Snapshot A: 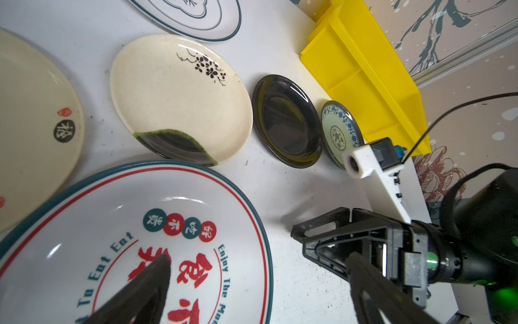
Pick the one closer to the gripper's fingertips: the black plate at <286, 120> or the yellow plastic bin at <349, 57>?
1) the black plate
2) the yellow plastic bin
1) the black plate
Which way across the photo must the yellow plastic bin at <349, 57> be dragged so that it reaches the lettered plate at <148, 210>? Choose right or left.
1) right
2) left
2) left
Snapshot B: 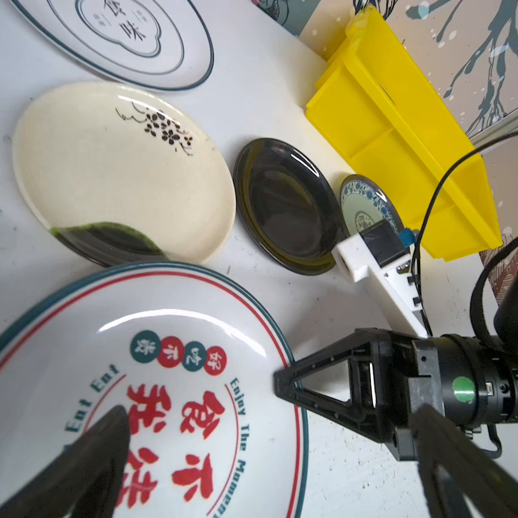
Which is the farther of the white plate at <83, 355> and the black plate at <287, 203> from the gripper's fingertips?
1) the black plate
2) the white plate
1) the black plate
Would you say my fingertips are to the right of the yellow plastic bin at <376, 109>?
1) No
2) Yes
1) No
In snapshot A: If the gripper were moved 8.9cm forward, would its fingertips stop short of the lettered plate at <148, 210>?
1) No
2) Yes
1) No
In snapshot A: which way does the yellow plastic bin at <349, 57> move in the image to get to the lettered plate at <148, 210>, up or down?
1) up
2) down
2) down
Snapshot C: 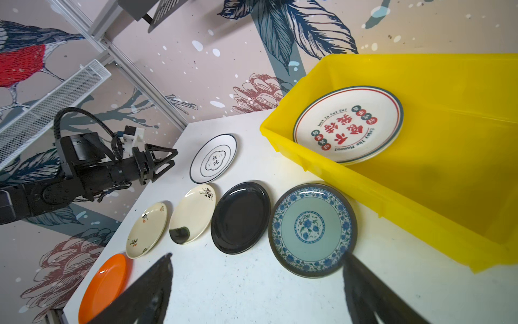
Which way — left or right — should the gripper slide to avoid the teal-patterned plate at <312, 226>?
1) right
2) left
2) left
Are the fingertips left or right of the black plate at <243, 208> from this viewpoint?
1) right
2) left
1) right
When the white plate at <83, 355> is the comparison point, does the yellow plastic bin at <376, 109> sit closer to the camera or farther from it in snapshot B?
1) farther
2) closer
1) farther
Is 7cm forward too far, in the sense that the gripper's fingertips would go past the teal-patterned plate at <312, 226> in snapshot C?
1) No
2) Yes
1) No
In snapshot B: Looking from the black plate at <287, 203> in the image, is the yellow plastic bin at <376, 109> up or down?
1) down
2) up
2) up
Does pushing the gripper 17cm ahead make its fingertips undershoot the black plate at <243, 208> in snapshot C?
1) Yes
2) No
1) Yes
